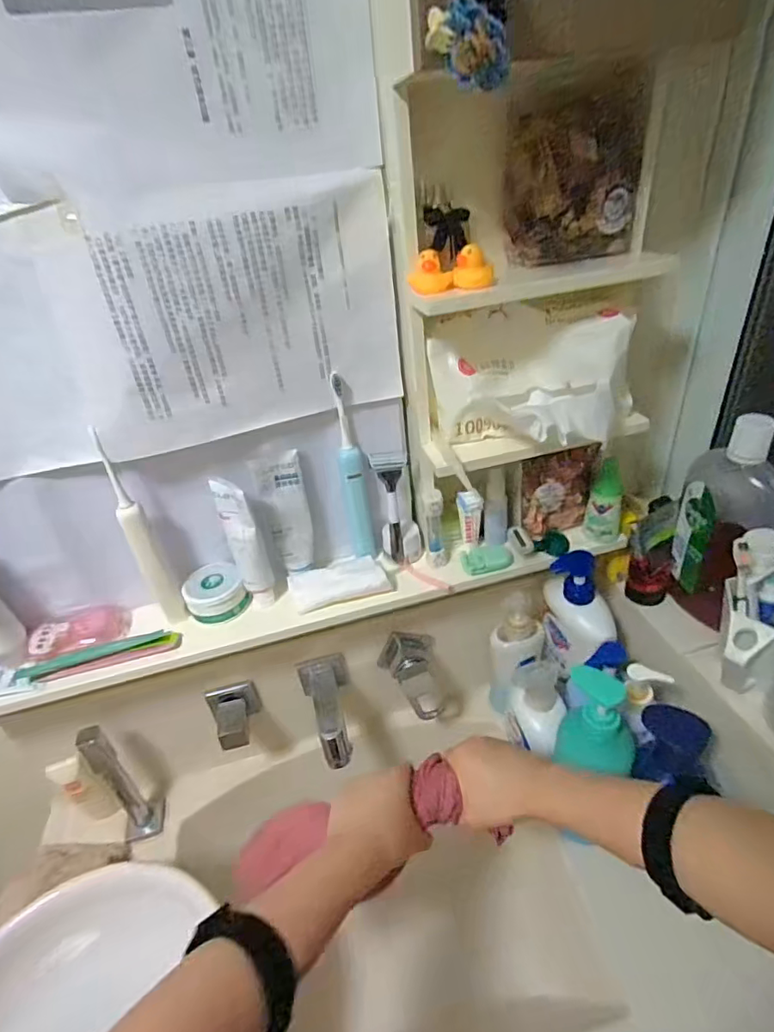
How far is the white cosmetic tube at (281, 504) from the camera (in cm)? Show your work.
Endpoints: (271, 452), (308, 569)
True size ≈ 13.6 cm
Size in the image = √((308 − 271)² + (569 − 452)²) = 123 px
Focal length ≈ 510 px
Distance = focal length × true size ÷ size in the image = 510 × 13.6 ÷ 123 = 56.4 cm
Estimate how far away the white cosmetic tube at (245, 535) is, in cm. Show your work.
Endpoints: (223, 479), (268, 606)
True size ≈ 14.6 cm
Size in the image = √((268 − 223)² + (606 − 479)²) = 135 px
Distance = focal length × true size ÷ size in the image = 510 × 14.6 ÷ 135 = 55.2 cm
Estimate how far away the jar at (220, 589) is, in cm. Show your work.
Endpoints: (186, 608), (242, 580)
True size ≈ 7.2 cm
Size in the image = √((242 − 186)² + (608 − 580)²) = 63 px
Distance = focal length × true size ÷ size in the image = 510 × 7.2 ÷ 63 = 58.3 cm
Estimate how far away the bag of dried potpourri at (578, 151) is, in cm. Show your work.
Endpoints: (587, 65), (569, 263)
True size ≈ 17.1 cm
Size in the image = √((587 − 569)² + (263 − 65)²) = 199 px
Distance = focal length × true size ÷ size in the image = 510 × 17.1 ÷ 199 = 43.8 cm
